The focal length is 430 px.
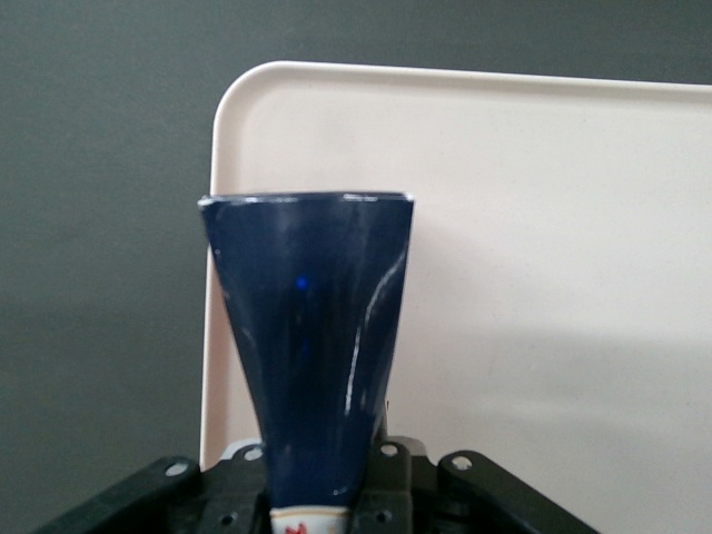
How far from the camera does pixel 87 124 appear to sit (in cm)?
21.8

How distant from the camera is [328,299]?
8.7 cm

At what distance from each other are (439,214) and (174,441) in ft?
0.60

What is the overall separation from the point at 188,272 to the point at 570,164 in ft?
0.65

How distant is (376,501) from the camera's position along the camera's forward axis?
3.50 inches

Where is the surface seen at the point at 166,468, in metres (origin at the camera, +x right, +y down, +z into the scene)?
(-0.049, 0.049, 0.108)

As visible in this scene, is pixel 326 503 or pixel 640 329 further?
pixel 640 329

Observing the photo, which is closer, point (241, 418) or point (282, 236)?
point (282, 236)

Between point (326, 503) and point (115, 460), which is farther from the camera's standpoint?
point (115, 460)

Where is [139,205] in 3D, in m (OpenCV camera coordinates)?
(-0.112, -0.035, 0.219)

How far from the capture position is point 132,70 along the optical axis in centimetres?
21.5

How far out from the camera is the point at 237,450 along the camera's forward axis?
0.389 ft

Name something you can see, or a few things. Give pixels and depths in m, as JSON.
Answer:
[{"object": "box", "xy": [313, 346], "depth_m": 0.088}]

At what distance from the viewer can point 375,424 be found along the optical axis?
0.323ft

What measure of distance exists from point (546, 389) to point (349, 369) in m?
0.17

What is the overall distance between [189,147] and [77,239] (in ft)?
0.25

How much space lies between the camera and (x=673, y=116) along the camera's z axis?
20.7 centimetres

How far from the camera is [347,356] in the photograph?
3.55 inches
